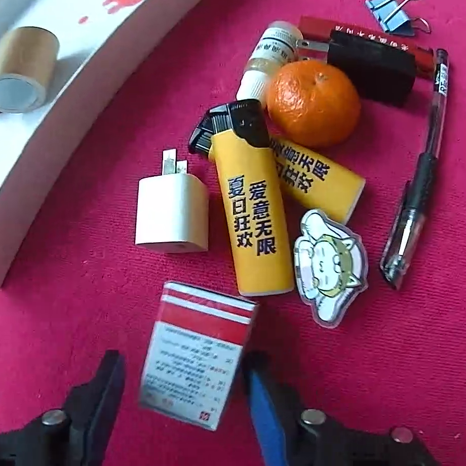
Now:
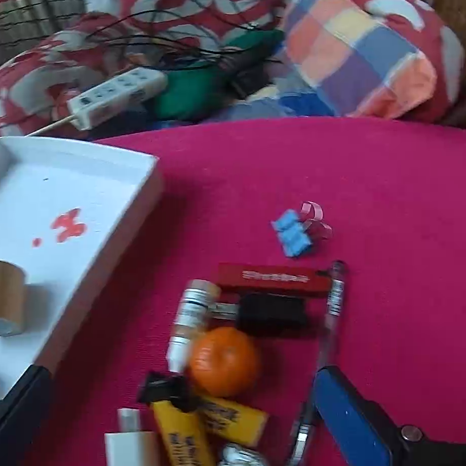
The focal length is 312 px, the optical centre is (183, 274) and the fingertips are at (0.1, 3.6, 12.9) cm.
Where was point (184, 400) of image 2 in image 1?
[256, 131]
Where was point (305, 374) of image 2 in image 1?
[409, 151]
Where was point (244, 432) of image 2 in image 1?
[334, 198]
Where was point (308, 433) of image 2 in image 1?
[414, 222]
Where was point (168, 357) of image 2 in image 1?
[235, 94]
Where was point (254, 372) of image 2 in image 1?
[353, 114]
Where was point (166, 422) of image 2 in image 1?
[227, 162]
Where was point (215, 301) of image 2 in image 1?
[299, 44]
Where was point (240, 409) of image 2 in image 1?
[330, 164]
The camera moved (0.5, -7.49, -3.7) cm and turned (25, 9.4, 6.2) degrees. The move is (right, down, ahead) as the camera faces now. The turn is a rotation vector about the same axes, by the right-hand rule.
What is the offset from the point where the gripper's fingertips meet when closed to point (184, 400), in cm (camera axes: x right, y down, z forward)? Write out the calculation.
Match in image 1: (256, 131)
Lens distortion: too large to triangulate
Estimated depth ≈ 16.4 cm
Right of the camera ≈ 0.1 cm
Down from the camera ≈ 7.0 cm
Offset = (right, down, depth) − fingertips = (0.1, 7.0, 16.4) − (0.1, 3.6, 12.9) = (0.0, 3.4, 3.5) cm
If I closed now, would that point be between the fingertips? no
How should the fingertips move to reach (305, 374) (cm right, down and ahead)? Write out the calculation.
Match in image 1: (409, 151)
Lens distortion: too large to triangulate
Estimated depth ≈ 17.7 cm
Right of the camera ≈ 7.6 cm
Down from the camera ≈ 6.2 cm
Offset = (right, down, depth) − fingertips = (7.6, 6.2, 17.7) − (0.1, 3.6, 12.9) = (7.5, 2.6, 4.8) cm
If I closed now, would that point be between the fingertips? no
